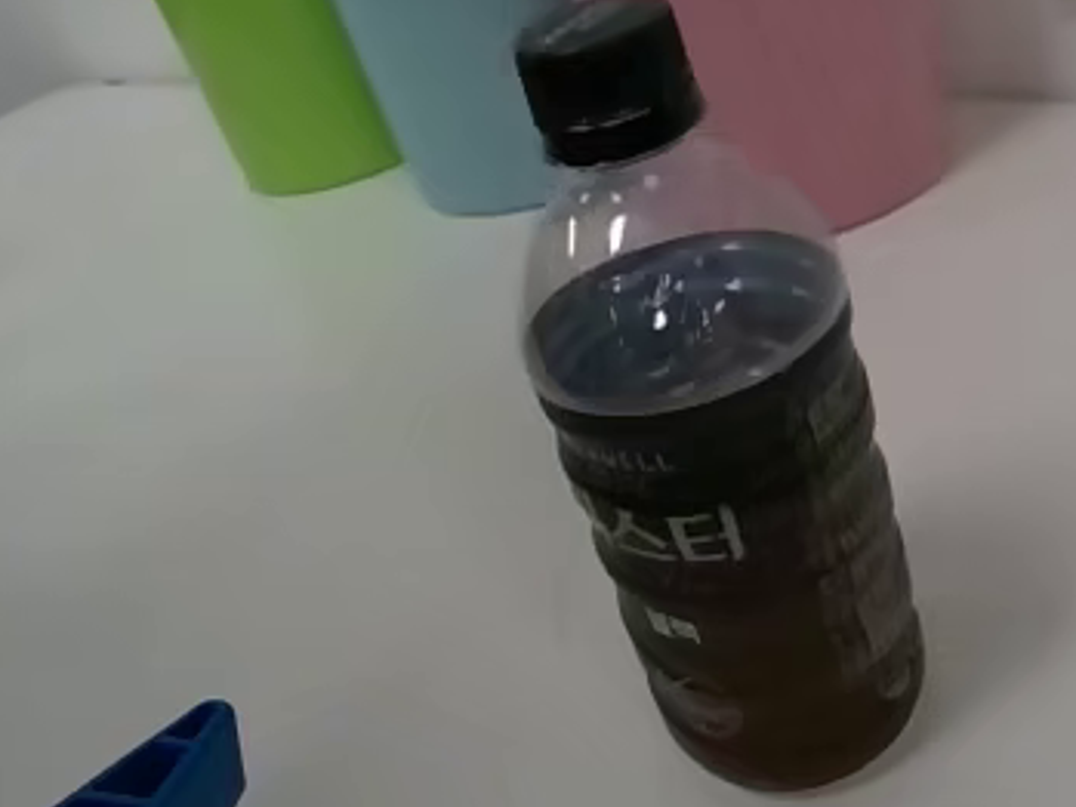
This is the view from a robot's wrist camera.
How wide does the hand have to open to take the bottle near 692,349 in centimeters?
It's about 6.2 cm across.
